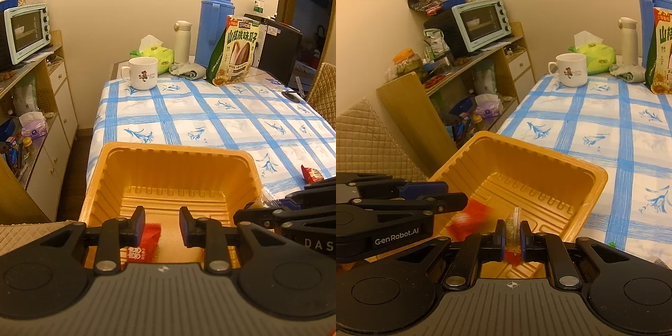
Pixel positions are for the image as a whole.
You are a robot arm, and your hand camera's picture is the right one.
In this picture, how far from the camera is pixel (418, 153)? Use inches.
~42.2 inches
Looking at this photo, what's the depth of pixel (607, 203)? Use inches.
~9.4 inches
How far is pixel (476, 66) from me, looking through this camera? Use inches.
~43.9 inches
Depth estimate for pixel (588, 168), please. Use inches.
~8.2 inches
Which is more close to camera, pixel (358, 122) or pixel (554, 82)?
pixel (554, 82)
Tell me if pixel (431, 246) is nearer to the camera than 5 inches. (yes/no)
yes
